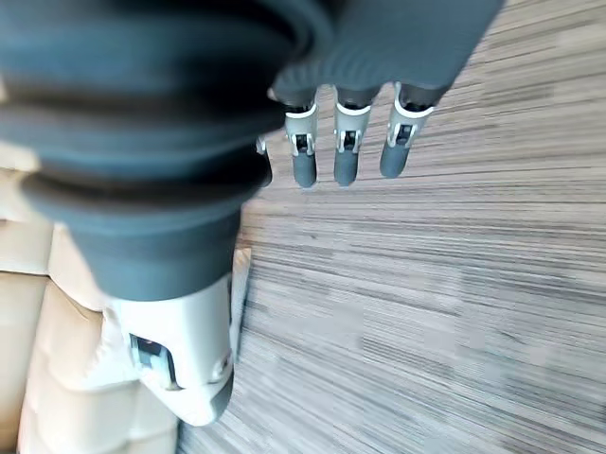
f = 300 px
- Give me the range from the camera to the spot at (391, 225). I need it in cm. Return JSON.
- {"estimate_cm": 68.3}
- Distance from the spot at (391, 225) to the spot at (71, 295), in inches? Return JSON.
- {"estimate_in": 36.8}
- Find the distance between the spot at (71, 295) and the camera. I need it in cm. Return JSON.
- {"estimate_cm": 90.1}
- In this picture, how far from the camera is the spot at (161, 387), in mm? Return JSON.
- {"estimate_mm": 91}
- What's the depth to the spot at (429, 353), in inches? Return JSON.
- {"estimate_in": 22.7}
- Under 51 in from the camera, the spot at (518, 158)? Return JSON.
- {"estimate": true}
